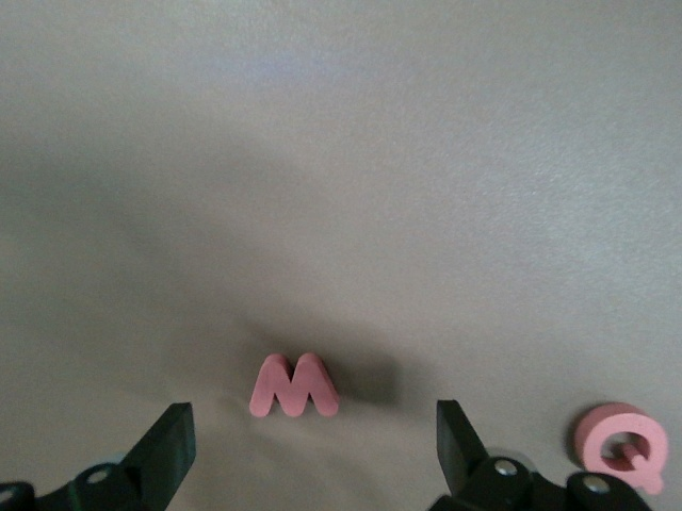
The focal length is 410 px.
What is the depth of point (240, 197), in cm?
16.4
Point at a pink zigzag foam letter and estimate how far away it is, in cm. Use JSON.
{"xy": [311, 380], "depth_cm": 16.6}
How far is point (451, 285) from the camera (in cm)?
16.4
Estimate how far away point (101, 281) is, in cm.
17.2
